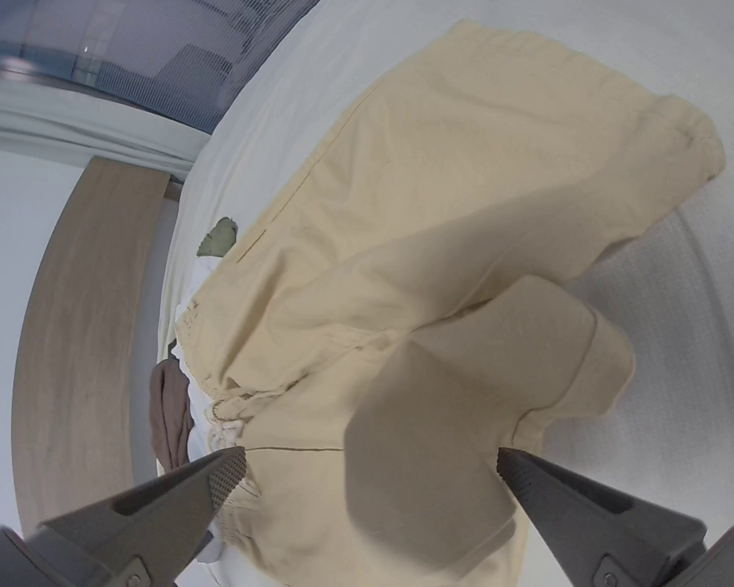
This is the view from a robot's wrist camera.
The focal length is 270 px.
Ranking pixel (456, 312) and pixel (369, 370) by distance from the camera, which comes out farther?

Pixel (369, 370), I'd say.

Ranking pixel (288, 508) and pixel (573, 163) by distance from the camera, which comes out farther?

Pixel (288, 508), I'd say.

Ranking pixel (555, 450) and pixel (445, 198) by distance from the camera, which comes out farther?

Pixel (445, 198), I'd say.

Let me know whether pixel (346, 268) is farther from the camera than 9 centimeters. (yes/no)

yes

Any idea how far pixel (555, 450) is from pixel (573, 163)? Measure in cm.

Approximately 13.4 centimeters.

